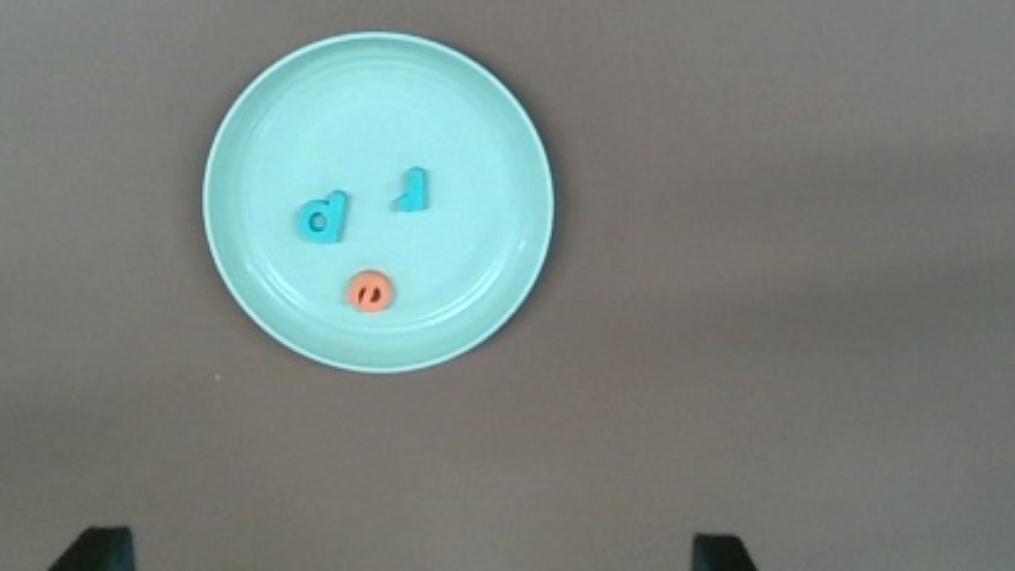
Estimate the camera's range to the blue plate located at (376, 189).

55.7 centimetres

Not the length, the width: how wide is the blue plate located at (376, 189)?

19.9 centimetres

